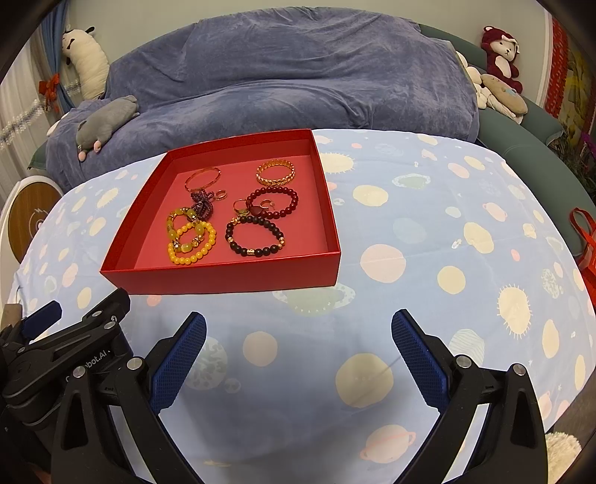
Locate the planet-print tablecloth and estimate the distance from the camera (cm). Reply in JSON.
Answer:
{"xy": [428, 231], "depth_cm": 24.6}

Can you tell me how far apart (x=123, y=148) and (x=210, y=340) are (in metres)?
1.022

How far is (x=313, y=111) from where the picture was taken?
29.28 inches

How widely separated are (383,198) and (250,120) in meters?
0.682

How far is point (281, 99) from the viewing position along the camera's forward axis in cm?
73.6

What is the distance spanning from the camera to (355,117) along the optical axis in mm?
756

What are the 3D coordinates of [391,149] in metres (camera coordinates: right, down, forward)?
(0.168, -0.185, 0.369)

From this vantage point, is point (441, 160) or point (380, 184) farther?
point (441, 160)

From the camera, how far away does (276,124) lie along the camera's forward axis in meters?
0.759

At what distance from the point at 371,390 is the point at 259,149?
1.148ft

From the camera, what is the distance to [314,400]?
0.150 metres

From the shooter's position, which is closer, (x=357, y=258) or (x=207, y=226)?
(x=357, y=258)

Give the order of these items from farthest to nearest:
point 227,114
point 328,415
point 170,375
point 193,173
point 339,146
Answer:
point 227,114, point 339,146, point 193,173, point 328,415, point 170,375

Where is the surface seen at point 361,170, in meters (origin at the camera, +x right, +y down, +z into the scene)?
(0.094, -0.122, 0.326)

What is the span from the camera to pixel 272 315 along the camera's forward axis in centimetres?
19.7

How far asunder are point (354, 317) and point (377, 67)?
123.1 centimetres

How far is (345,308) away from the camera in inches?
7.77

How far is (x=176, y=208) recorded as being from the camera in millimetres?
295
